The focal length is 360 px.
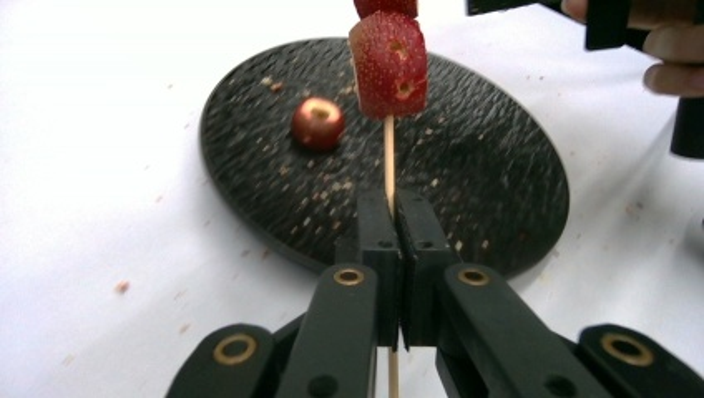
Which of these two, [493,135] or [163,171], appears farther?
[493,135]

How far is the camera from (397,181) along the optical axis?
20.2cm

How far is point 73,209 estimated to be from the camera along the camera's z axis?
0.166 meters

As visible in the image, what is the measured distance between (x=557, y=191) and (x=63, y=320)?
0.237m

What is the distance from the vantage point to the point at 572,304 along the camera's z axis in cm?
17.8

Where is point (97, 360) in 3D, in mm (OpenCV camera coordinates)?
(-92, 58, 129)

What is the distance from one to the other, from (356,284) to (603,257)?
0.643 ft

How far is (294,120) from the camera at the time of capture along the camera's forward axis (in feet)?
0.651

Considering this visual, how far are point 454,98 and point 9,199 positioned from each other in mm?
259

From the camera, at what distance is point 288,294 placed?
15.7 centimetres

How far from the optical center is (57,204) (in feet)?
0.546

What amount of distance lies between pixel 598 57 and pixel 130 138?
45.1 cm

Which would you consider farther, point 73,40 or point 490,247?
point 73,40

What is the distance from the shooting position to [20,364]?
12.5 cm

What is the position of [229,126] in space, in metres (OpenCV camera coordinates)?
(-0.065, -0.039, 0.192)

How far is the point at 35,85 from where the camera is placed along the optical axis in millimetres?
216

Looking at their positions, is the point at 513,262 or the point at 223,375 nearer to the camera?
the point at 223,375
